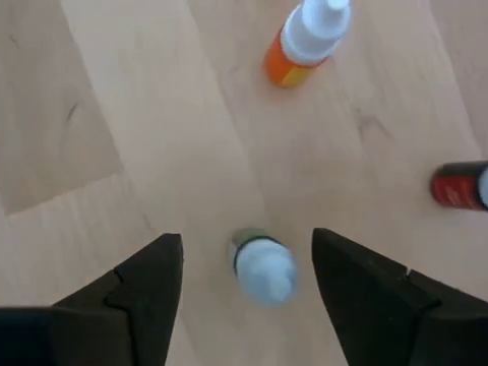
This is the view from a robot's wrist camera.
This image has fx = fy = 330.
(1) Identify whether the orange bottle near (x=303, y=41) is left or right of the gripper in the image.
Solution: right
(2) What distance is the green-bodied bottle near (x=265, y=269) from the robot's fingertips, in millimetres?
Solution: 15
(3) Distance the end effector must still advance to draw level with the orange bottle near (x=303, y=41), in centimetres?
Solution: 1.3
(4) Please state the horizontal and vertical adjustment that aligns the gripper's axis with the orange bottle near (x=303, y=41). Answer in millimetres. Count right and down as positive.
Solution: [15, -62]
